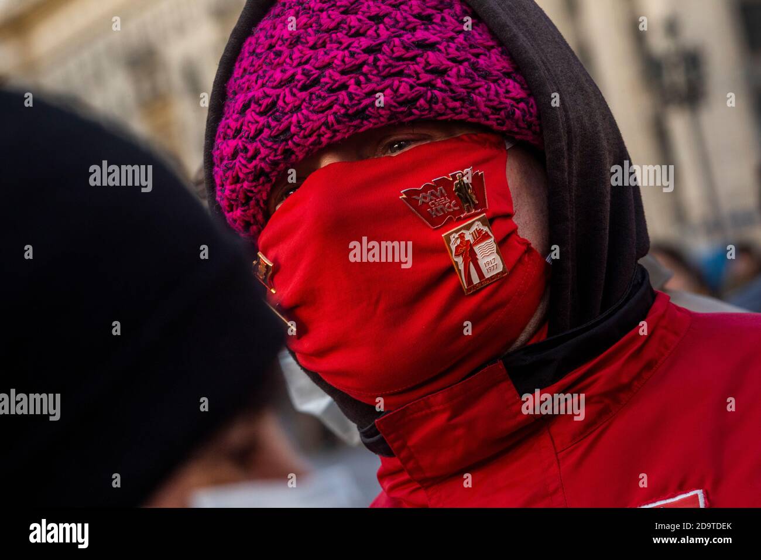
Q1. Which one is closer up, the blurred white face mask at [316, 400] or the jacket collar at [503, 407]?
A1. jacket collar

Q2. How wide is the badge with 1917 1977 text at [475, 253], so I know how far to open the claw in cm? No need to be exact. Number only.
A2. 3

